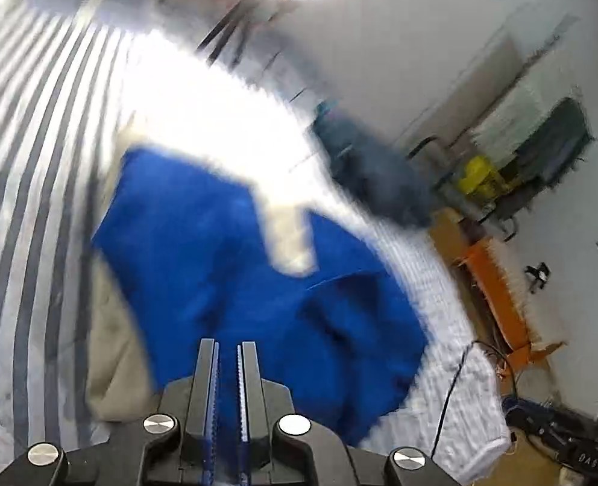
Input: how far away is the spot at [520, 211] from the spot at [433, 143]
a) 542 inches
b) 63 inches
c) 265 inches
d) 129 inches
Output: b) 63 inches
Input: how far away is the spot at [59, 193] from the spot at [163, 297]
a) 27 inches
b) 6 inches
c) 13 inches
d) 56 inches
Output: b) 6 inches
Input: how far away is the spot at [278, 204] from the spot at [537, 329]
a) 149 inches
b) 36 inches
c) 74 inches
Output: c) 74 inches
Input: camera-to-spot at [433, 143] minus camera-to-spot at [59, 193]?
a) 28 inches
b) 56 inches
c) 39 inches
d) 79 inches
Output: d) 79 inches
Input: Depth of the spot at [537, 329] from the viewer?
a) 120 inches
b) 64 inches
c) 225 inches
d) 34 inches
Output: b) 64 inches
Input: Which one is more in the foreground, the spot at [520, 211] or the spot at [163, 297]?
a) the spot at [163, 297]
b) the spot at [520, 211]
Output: a) the spot at [163, 297]
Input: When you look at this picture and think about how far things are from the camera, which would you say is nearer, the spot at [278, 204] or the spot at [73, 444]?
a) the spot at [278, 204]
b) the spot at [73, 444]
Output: b) the spot at [73, 444]
